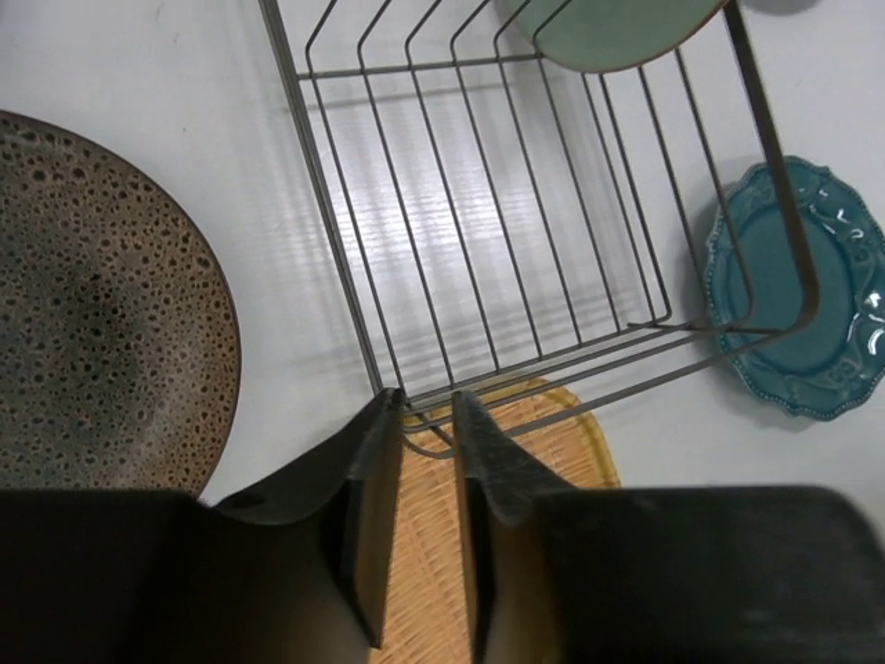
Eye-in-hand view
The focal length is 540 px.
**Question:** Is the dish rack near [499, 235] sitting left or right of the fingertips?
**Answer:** right

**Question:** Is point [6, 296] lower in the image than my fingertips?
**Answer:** no

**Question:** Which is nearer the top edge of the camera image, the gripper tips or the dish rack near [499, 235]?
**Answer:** the dish rack near [499, 235]

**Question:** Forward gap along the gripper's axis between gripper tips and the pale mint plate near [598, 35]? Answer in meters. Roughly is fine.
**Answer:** about 0.25 m

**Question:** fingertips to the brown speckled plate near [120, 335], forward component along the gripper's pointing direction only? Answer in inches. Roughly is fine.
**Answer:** about 4 in

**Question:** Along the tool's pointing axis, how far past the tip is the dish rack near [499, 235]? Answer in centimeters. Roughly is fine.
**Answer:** about 20 cm

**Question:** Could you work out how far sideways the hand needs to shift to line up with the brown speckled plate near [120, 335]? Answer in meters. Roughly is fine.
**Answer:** left by 0.16 m

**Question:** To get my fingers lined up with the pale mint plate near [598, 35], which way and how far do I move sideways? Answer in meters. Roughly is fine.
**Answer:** right by 0.10 m

